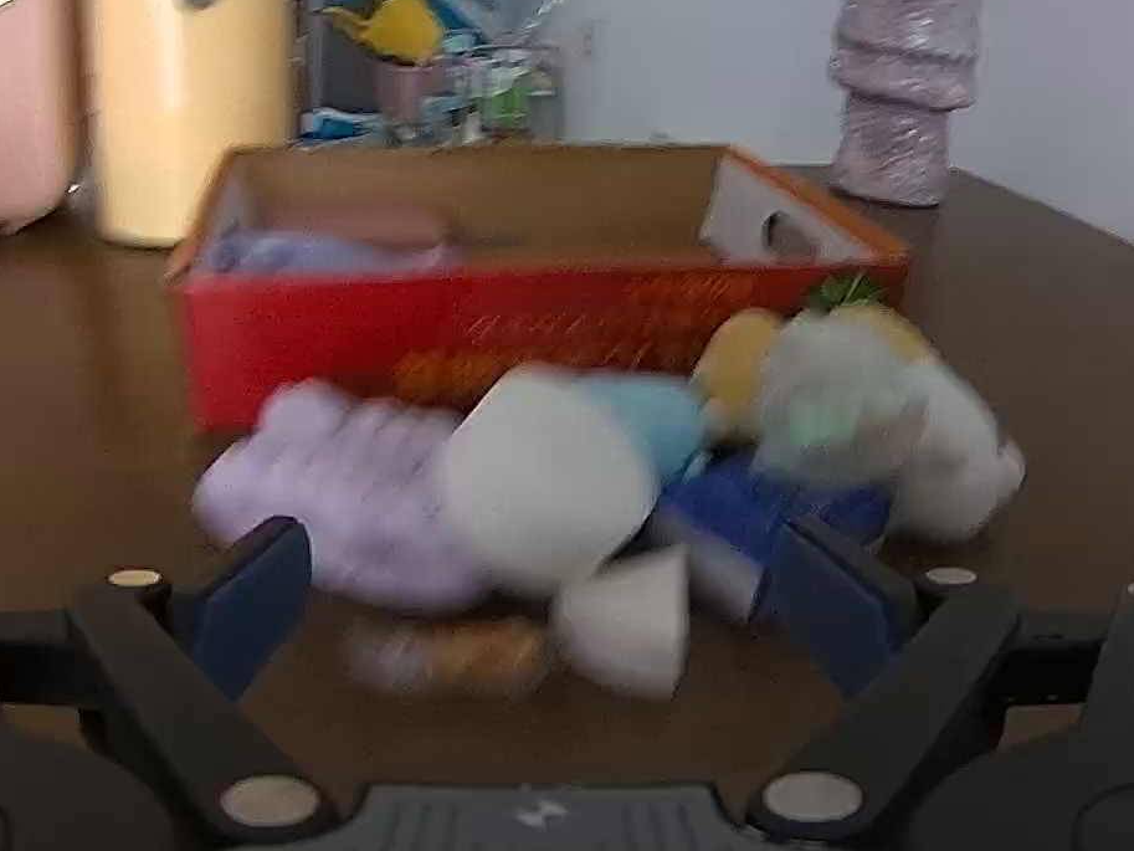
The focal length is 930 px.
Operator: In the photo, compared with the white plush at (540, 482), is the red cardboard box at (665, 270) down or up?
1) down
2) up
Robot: 2
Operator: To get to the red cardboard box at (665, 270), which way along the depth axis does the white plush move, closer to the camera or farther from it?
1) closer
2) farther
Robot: 2
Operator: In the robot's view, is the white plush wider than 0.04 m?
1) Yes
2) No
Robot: 1
